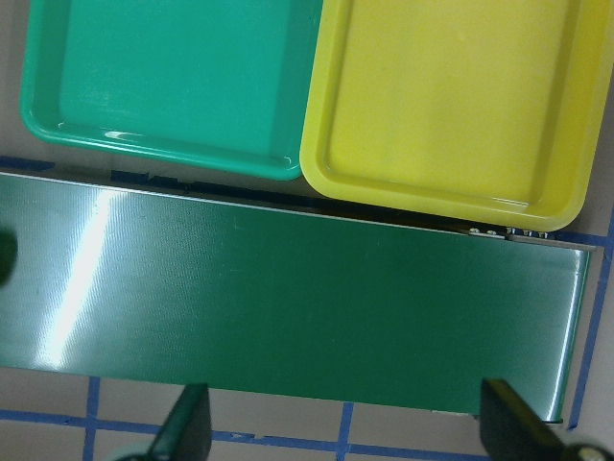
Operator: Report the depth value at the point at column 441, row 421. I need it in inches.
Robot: Somewhere near 17.7 inches.
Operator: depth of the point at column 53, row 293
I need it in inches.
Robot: Approximately 13.7 inches.
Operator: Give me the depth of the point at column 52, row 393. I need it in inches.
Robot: Roughly 16.6 inches from the viewpoint.
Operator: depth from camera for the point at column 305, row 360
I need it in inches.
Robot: Somewhere near 14.3 inches.
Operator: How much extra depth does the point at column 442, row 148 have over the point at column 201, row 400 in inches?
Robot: Looks like 11.0 inches.
